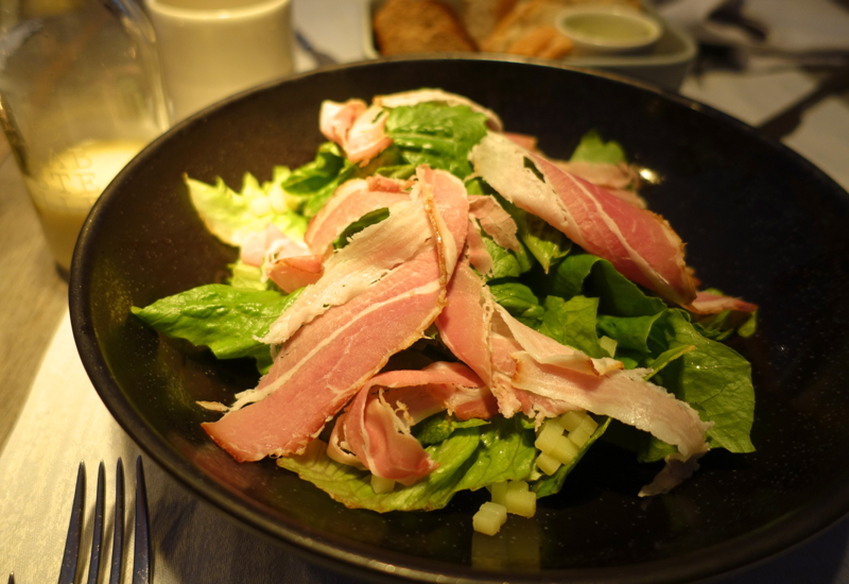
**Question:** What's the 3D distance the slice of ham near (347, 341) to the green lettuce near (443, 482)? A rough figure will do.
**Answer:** 5 centimeters

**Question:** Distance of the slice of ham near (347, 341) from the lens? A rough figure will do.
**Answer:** 22 centimeters

